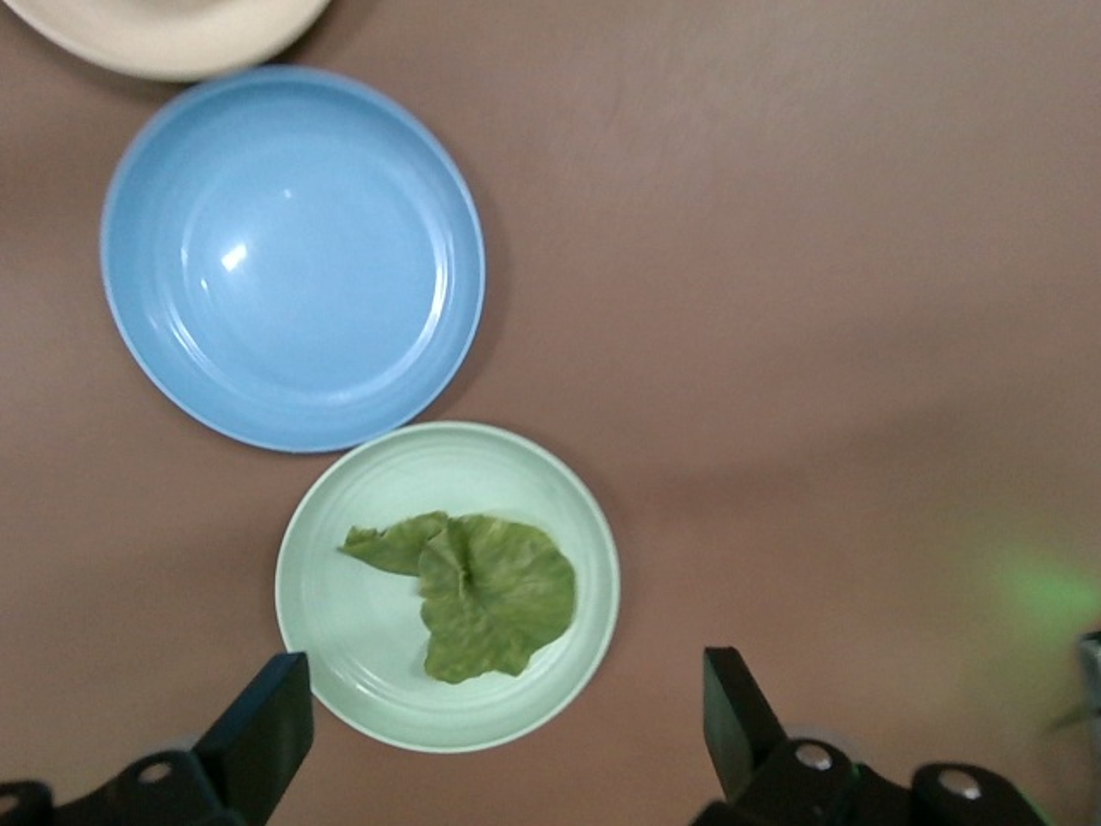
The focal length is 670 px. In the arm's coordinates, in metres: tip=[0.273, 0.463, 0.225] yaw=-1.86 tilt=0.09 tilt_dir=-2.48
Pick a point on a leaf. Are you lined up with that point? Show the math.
Leaf: pixel (391, 549)
Where the gripper would land: (504, 463)
Offset right in the picture ≈ -0.064 m
Offset up in the picture ≈ -0.046 m
Picture right, in the arm's axes = (cos(yaw), sin(yaw)) = (cos(-1.86), sin(-1.86)) = (-0.285, -0.958)
Picture up, in the arm's axes = (-sin(yaw), cos(yaw)) = (0.958, -0.285)
Move = offset right × picture right + offset up × picture up = -0.064 × (-0.285, -0.958) + (-0.046) × (0.958, -0.285) = (-0.026, 0.074) m
Target = tip + move = (0.273, 0.463) + (-0.026, 0.074) = (0.247, 0.537) m
Distance to move = √((-0.026)² + 0.074²) = 0.078 m
Lined up (within 0.02 m)? 0.078 ≥ 0.02, so no
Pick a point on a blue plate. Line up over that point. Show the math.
Blue plate: pixel (293, 253)
Where the gripper would land: (504, 463)
Offset right in the picture ≈ -0.108 m
Offset up in the picture ≈ 0.115 m
Picture right, in the arm's axes = (cos(yaw), sin(yaw)) = (cos(-1.86), sin(-1.86)) = (-0.285, -0.958)
Picture up, in the arm's axes = (-sin(yaw), cos(yaw)) = (0.958, -0.285)
Move = offset right × picture right + offset up × picture up = -0.108 × (-0.285, -0.958) + 0.115 × (0.958, -0.285) = (0.141, 0.071) m
Target = tip + move = (0.273, 0.463) + (0.141, 0.071) = (0.414, 0.534) m
Distance to move = √(0.141² + 0.071²) = 0.158 m
Lined up to begin with (within 0.02 m)? 0.158 ≥ 0.02, so no
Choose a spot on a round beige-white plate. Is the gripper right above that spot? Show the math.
Round beige-white plate: pixel (181, 42)
Where the gripper would land: (504, 463)
Offset right in the picture ≈ -0.153 m
Offset up in the picture ≈ 0.216 m
Picture right, in the arm's axes = (cos(yaw), sin(yaw)) = (cos(-1.86), sin(-1.86)) = (-0.285, -0.958)
Picture up, in the arm's axes = (-sin(yaw), cos(yaw)) = (0.958, -0.285)
Move = offset right × picture right + offset up × picture up = -0.153 × (-0.285, -0.958) + 0.216 × (0.958, -0.285) = (0.251, 0.085) m
Target = tip + move = (0.273, 0.463) + (0.251, 0.085) = (0.524, 0.548) m
Distance to move = √(0.251² + 0.085²) = 0.265 m
Lined up (within 0.02 m)? 0.265 ≥ 0.02, so no
